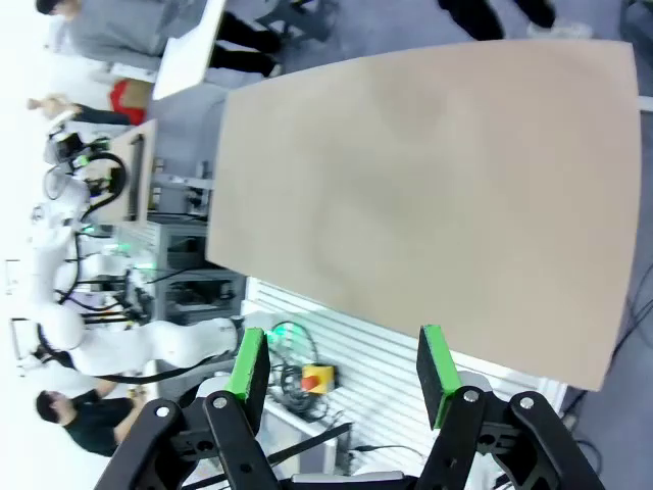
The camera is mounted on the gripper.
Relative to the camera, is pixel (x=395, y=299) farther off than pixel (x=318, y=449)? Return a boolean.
False

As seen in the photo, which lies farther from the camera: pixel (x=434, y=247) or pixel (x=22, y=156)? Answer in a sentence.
In terms of distance to the camera, between pixel (x=434, y=247) and pixel (x=22, y=156) the larger belongs to pixel (x=22, y=156).

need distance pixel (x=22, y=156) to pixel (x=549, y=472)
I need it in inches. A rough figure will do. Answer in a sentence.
The straight-line distance between pixel (x=22, y=156) and pixel (x=549, y=472) is 173 inches.

